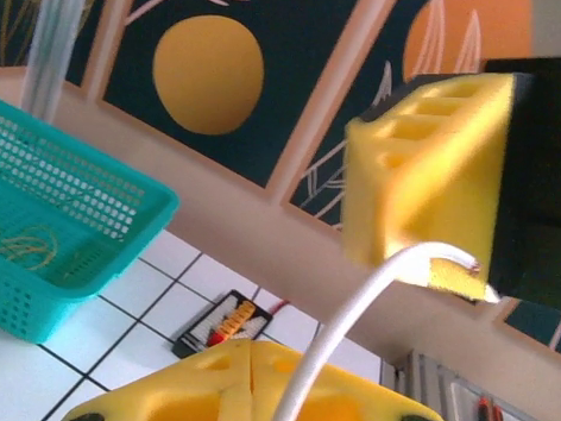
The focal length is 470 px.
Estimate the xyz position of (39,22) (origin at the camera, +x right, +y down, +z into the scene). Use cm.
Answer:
(-37.2, -29.2, 68.4)

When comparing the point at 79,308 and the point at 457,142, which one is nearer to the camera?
the point at 457,142

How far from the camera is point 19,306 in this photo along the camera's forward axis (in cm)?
40.0

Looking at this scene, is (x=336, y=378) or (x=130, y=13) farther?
(x=130, y=13)

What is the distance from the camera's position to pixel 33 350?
0.433 meters

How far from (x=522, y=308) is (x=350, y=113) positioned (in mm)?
365

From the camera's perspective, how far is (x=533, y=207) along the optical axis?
0.455ft

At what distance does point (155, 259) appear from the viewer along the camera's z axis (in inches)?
25.07

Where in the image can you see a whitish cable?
(321, 341)

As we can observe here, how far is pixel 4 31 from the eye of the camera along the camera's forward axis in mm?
633

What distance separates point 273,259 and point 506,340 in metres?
0.357

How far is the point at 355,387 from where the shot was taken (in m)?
0.074

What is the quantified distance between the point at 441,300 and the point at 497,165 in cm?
63.4

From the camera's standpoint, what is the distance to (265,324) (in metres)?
0.606

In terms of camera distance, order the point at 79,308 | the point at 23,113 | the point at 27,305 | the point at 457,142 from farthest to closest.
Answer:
1. the point at 23,113
2. the point at 79,308
3. the point at 27,305
4. the point at 457,142

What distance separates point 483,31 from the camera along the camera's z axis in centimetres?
59.3

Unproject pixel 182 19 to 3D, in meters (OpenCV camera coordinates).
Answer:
(-0.145, -0.283, 0.675)
